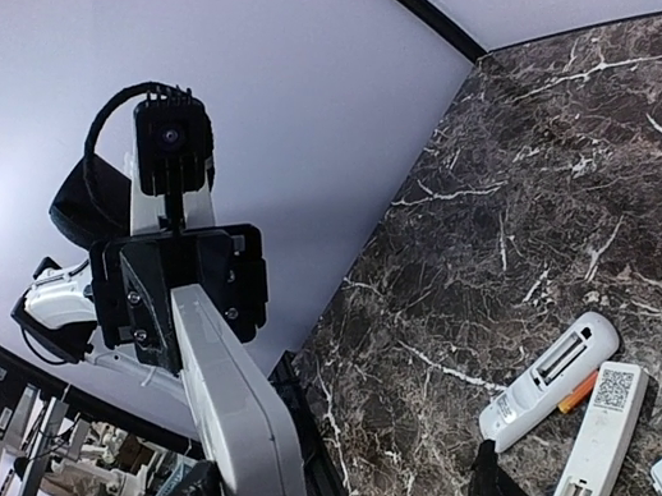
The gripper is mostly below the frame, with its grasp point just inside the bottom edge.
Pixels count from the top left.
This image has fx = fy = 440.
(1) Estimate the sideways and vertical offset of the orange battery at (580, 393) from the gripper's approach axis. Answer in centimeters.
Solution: 18.2 centimeters to the right, then 13.1 centimeters down
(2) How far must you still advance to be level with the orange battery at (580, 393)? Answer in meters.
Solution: 0.159 meters
